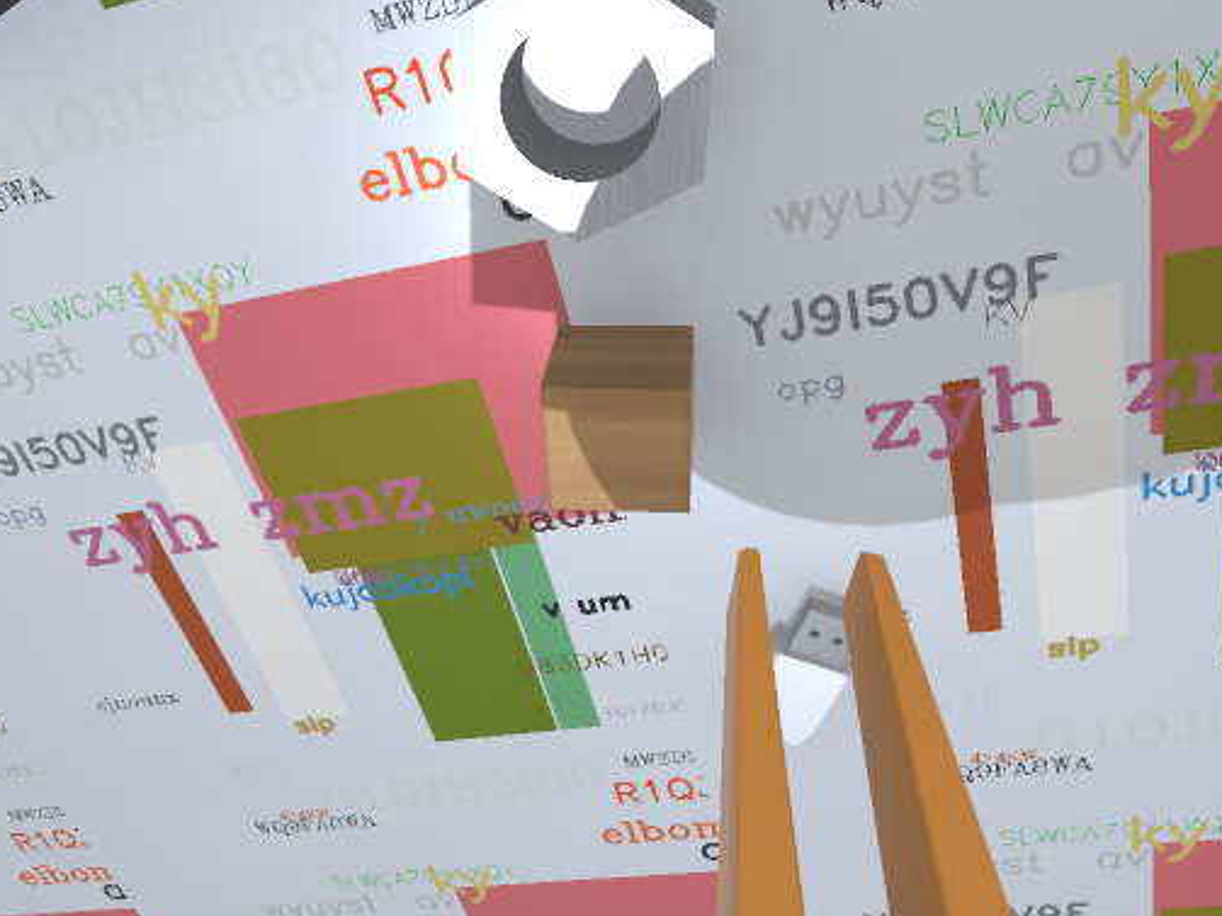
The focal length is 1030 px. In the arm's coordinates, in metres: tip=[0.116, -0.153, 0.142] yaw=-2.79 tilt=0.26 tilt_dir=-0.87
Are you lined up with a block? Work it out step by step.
Block: at (618, 419)
Going straight down, the gripper lands at: (776, 340)
Offset right in the image ~ -0.027 m
Offset up in the image ~ -0.004 m
Image right, in the arm's axes = (cos(yaw), sin(yaw)) = (cos(-2.79), sin(-2.79)) = (-0.939, -0.344)
Image up, in the arm's axes = (-sin(yaw), cos(yaw)) = (0.344, -0.939)
Move = offset right * image right + offset up * image up = -0.027 * (-0.939, -0.344) + (-0.004) * (0.344, -0.939) = (0.024, 0.013) m
Target = tip + move = (0.116, -0.153) + (0.024, 0.013) = (0.140, -0.140) m
Length of the move = sqrt(0.024**2 + 0.013**2) = 0.027 m
Lined up (within 0.02 m)? 0.027 >= 0.02, so no
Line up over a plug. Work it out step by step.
Plug: at (810, 666)
Going straight down, the gripper lands at: (776, 340)
Offset right in the image ~ 0.015 m
Offset up in the image ~ -0.072 m
Image right, in the arm's axes = (cos(yaw), sin(yaw)) = (cos(-2.79), sin(-2.79)) = (-0.939, -0.344)
Image up, in the arm's axes = (-sin(yaw), cos(yaw)) = (0.344, -0.939)
Move = offset right * image right + offset up * image up = 0.015 * (-0.939, -0.344) + (-0.072) * (0.344, -0.939) = (-0.039, 0.062) m
Target = tip + move = (0.116, -0.153) + (-0.039, 0.062) = (0.077, -0.091) m
Length of the move = sqrt((-0.039)**2 + 0.062**2) = 0.073 m
Lined up to begin with (within 0.02 m)? 0.073 >= 0.02, so no
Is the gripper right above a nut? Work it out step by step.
Nut: at (557, 161)
Going straight down, the gripper lands at: (776, 340)
Offset right in the image ~ -0.040 m
Offset up in the image ~ 0.036 m
Image right, in the arm's axes = (cos(yaw), sin(yaw)) = (cos(-2.79), sin(-2.79)) = (-0.939, -0.344)
Image up, in the arm's axes = (-sin(yaw), cos(yaw)) = (0.344, -0.939)
Move = offset right * image right + offset up * image up = -0.040 * (-0.939, -0.344) + 0.036 * (0.344, -0.939) = (0.050, -0.020) m
Target = tip + move = (0.116, -0.153) + (0.050, -0.020) = (0.166, -0.173) m
Length of the move = sqrt(0.050**2 + (-0.020)**2) = 0.054 m
Lined up (within 0.02 m)? 0.054 >= 0.02, so no
